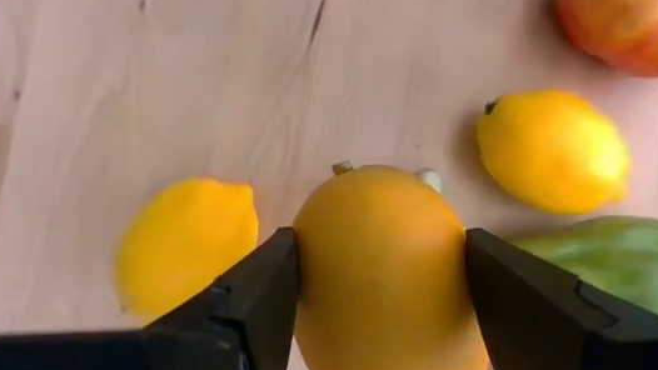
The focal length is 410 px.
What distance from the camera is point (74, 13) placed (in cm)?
20.3

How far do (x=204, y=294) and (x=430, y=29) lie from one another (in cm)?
18.5

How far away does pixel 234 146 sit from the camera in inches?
8.03

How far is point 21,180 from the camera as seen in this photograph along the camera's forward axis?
0.661 feet

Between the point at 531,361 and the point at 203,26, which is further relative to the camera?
the point at 203,26

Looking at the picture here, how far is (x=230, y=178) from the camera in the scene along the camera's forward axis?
8.02 inches

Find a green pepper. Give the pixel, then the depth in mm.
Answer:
(624, 266), 160 mm

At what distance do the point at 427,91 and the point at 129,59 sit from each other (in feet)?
0.494

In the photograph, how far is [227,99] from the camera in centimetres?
20.4

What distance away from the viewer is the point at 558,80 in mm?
208

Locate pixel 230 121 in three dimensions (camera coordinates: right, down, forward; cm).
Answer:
(-4.9, -3.2, 20.4)

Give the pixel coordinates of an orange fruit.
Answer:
[388, 281]

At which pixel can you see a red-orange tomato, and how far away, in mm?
(649, 11), 158 mm

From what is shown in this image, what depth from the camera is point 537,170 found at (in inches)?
6.58

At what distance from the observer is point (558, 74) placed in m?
0.208

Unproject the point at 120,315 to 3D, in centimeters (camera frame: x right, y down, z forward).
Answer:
(-10.2, 6.4, 20.1)

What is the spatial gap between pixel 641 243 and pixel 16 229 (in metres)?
0.285

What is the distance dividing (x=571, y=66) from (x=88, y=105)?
24.8 cm

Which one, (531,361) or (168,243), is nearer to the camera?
(531,361)

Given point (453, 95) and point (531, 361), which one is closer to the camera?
point (531, 361)
